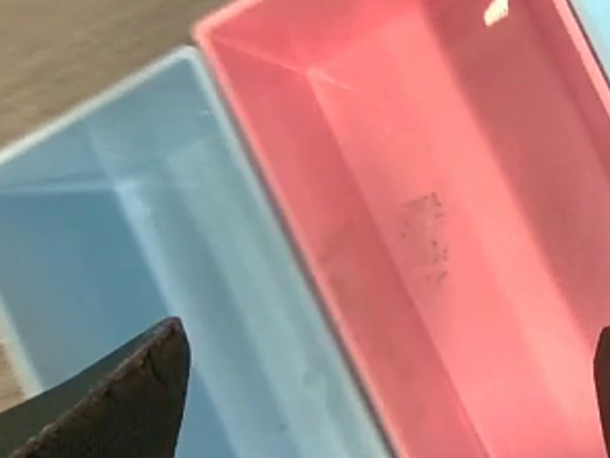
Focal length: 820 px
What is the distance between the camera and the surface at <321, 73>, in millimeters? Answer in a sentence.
Seen from the camera, the surface at <321, 73> lies at a depth of 245 mm.
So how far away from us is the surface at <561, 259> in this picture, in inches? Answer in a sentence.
In this image, the depth of the surface at <561, 259> is roughly 9.0 in.
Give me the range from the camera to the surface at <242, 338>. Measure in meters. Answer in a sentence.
Along the camera's viewing axis, the surface at <242, 338> is 0.257 m out.
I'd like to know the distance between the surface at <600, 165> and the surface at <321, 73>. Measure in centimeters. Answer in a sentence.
The distance of the surface at <600, 165> from the surface at <321, 73> is about 8.6 cm.
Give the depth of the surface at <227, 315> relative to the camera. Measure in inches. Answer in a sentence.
The z-distance from the camera to the surface at <227, 315> is 10.2 in.
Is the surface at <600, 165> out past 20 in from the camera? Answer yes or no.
no
